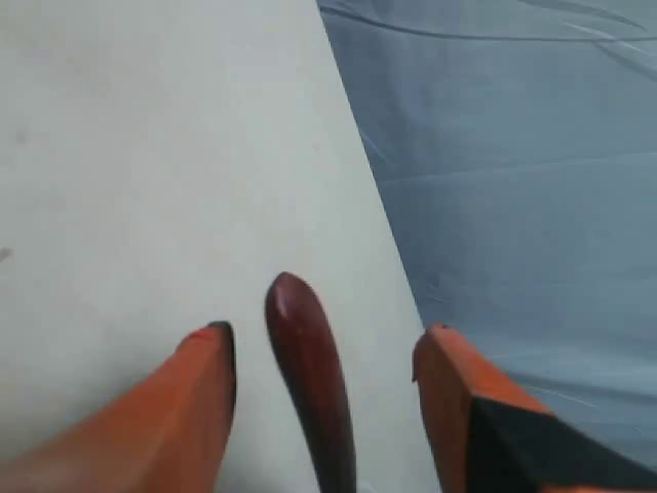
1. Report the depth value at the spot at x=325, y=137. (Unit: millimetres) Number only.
322
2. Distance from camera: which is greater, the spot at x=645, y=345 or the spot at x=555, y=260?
spot at x=645, y=345
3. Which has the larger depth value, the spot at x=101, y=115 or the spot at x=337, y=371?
spot at x=101, y=115
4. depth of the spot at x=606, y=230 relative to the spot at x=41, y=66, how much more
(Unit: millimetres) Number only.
499
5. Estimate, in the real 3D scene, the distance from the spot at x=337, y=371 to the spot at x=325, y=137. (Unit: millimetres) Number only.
233
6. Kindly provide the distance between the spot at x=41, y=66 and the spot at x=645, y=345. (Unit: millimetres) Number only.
914
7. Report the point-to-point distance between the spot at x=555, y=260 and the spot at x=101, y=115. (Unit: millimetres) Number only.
657
